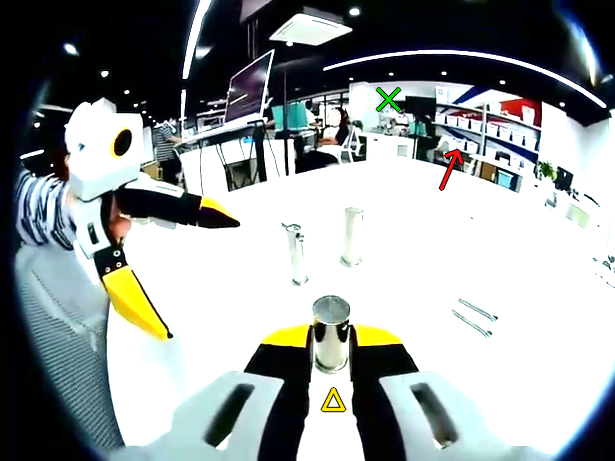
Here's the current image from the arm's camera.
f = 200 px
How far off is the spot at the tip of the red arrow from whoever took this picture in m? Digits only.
3.9
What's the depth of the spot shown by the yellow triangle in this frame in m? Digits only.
0.1
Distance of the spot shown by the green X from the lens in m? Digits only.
4.6
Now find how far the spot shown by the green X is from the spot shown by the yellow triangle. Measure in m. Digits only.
6.2
